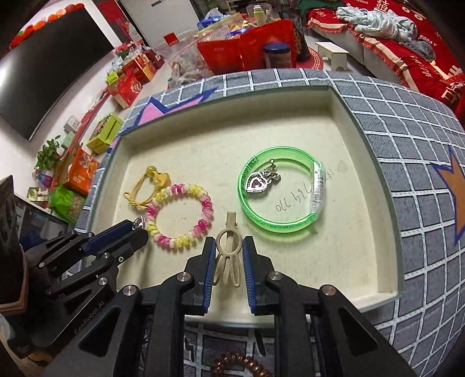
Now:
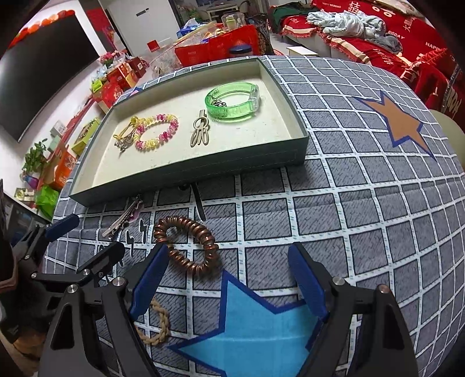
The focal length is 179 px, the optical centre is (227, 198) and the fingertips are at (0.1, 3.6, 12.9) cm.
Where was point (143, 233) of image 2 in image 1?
[190, 352]
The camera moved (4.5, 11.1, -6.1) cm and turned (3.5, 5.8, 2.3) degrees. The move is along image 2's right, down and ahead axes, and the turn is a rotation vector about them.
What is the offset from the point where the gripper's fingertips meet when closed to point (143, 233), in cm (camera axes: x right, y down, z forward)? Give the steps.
Match in image 1: (190, 352)
Lens distortion: too large to triangulate
Estimated depth ≈ 16.1 cm
Right of the camera ≈ -8.3 cm
Down from the camera ≈ 3.4 cm
Offset = (right, down, depth) - fingertips = (-8.3, 3.4, 16.1) - (0.1, 3.6, 12.9) = (-8.4, -0.2, 3.2) cm
Between the fingers? no
